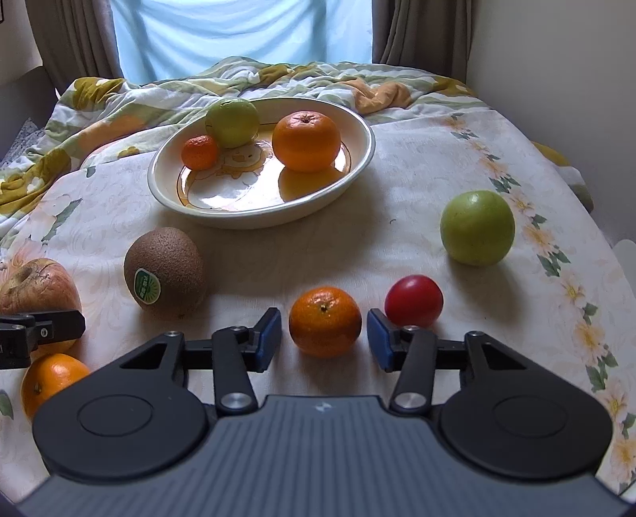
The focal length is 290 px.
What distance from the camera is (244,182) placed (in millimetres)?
242

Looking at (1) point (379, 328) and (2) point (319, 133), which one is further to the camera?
(2) point (319, 133)

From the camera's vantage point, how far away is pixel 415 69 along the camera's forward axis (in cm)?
105.3

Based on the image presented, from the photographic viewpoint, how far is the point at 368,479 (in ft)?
0.118

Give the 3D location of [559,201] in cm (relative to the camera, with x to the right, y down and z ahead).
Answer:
(23.6, -4.2, 22.1)

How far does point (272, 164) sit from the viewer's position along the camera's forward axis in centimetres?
25.8

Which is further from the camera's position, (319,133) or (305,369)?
(319,133)

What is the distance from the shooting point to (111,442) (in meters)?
0.035

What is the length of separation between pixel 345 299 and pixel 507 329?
0.112 m

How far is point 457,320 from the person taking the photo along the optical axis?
16.1 centimetres

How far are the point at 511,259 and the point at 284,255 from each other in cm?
16.7

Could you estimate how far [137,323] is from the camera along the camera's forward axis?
162 mm

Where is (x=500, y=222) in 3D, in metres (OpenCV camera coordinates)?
(0.110, -0.014, 0.159)

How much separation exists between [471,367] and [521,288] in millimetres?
143

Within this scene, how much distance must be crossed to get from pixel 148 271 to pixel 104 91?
103.1 cm

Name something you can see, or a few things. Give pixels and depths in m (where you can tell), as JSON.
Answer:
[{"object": "green apple", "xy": [477, 226], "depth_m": 0.162}, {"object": "stickered kiwi", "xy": [165, 274], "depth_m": 0.145}, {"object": "red tomato", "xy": [413, 300], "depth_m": 0.147}, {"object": "orange", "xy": [47, 381]}, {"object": "cream oval bowl", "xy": [357, 158]}, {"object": "small mandarin", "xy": [325, 320], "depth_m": 0.119}]

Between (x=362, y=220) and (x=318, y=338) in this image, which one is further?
(x=362, y=220)

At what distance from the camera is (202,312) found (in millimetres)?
169
